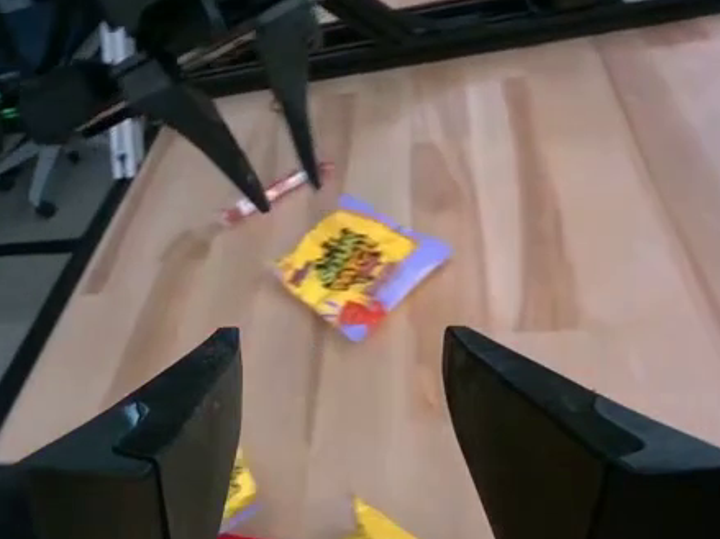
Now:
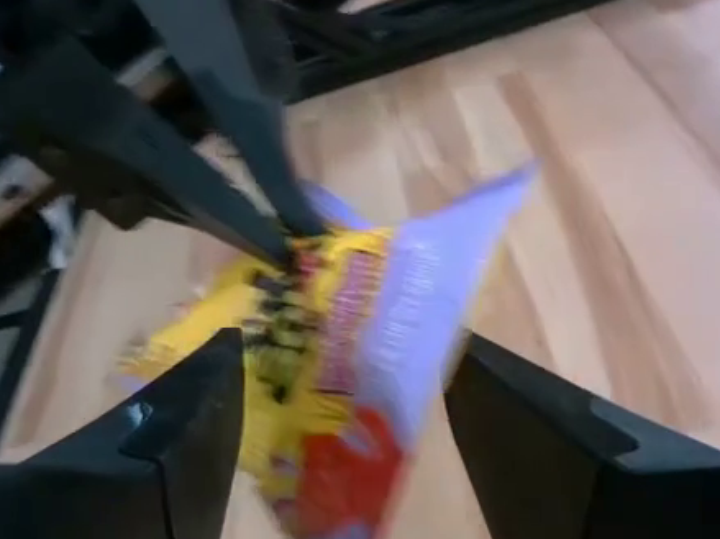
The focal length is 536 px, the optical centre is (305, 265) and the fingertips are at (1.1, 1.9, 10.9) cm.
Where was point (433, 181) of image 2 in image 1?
[435, 151]
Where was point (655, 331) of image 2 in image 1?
[563, 269]
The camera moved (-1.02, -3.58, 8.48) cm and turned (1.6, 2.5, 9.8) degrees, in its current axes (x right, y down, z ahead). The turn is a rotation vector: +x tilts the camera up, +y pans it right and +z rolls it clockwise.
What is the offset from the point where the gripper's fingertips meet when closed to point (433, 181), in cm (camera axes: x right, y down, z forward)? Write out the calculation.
Match in image 1: (435, 151)
Lens distortion: small
With the camera's turn undone = (435, 151) rotated by (-1.6, -2.5, -9.8) degrees = (390, 149)
Parallax in x = 390 - 433 = -43 px
Pixels from centre = 390 - 305 = 85 px
Depth = (focal length * move right - pixels from centre * move ahead) / parallax = (536 * (-1.02) - 85 * 8.48) / (-43) = (-546.72 - 720.8) / (-43) = -1267.52 / (-43) = 29.5 cm
Right of the camera = (x - centre x) * depth / focal length = (433 - 305) * 29.5 / 536 = 7.0 cm
Down from the camera = (y - centre y) * depth / focal length = (181 - 265) * 29.5 / 536 = -4.6 cm
From the fingertips = (right, down, depth) - fingertips = (7.0, -4.6, 29.5) - (1.1, 1.9, 10.9) = (5.9, -6.5, 18.6) cm
Between the fingers? no
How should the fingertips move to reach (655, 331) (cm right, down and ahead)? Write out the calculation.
Match in image 1: (563, 269)
Lens distortion: small
With the camera's turn undone = (563, 269) rotated by (-1.6, -2.5, -9.8) degrees = (533, 243)
Parallax in x = 533 - 655 = -122 px
Pixels from centre = 533 - 305 = 228 px
Depth = (focal length * move right - pixels from centre * move ahead) / parallax = (536 * (-1.02) - 228 * 8.48) / (-122) = (-546.72 - 1933.44) / (-122) = -2480.16 / (-122) = 20.3 cm
Right of the camera = (x - centre x) * depth / focal length = (655 - 305) * 20.3 / 536 = 13.3 cm
Down from the camera = (y - centre y) * depth / focal length = (331 - 265) * 20.3 / 536 = 2.5 cm
From the fingertips = (right, down, depth) - fingertips = (13.3, 2.5, 20.3) - (1.1, 1.9, 10.9) = (12.2, 0.6, 9.4) cm
Between the fingers? no
